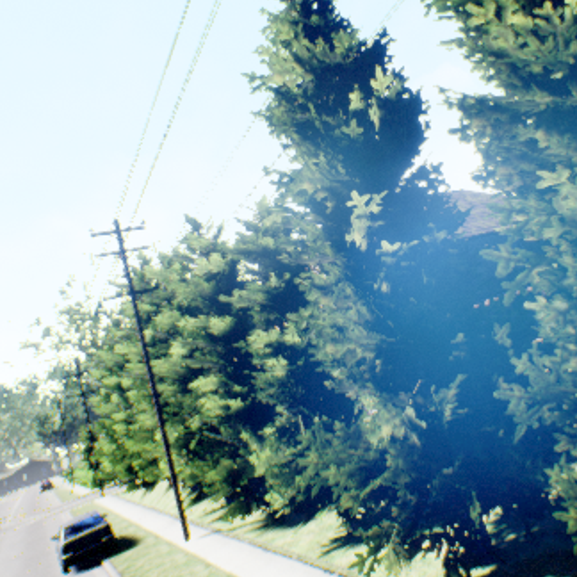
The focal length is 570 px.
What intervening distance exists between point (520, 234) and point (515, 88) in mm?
1721

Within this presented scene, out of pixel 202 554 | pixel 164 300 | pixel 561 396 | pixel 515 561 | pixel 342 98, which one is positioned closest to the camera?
pixel 561 396

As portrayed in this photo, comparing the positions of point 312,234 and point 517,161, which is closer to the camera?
point 517,161

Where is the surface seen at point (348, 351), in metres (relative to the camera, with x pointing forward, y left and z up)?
(10.67, -1.16, -1.09)

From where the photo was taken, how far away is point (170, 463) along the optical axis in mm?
22049

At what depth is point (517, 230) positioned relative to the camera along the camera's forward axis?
6449mm

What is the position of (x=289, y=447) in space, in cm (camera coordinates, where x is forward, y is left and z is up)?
(1590, -15, -406)

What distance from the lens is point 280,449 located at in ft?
51.7

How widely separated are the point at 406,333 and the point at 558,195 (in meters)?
4.90

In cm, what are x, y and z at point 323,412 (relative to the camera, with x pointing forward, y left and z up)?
(1566, -103, -314)

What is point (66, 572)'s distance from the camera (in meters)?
24.5

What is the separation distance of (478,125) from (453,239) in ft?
10.1

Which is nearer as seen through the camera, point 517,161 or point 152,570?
point 517,161

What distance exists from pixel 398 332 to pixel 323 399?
6.20 m

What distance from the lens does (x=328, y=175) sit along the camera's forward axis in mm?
10397

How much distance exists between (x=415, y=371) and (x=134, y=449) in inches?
1084

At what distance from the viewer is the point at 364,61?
438 inches

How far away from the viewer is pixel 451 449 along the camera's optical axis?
929cm

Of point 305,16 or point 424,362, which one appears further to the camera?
point 305,16

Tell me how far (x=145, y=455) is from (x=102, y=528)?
33.6 feet

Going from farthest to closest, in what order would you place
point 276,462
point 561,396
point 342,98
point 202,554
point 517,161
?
point 202,554
point 276,462
point 342,98
point 561,396
point 517,161

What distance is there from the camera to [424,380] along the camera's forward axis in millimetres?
10373

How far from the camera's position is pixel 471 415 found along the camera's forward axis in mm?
11018
